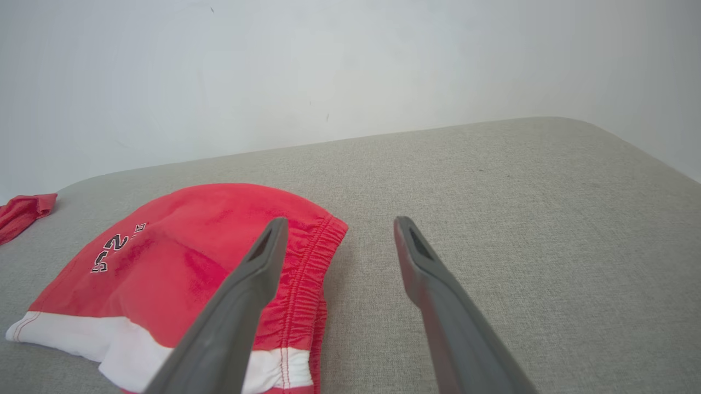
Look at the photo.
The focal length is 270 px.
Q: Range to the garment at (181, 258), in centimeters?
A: 18.8 cm
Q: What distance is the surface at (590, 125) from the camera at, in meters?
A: 0.395 m
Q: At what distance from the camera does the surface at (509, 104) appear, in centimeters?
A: 55.8 cm
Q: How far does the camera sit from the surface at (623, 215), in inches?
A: 8.6 in
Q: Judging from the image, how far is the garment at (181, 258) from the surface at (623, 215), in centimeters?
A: 35.5 cm
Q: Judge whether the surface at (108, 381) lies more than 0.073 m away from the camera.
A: Yes
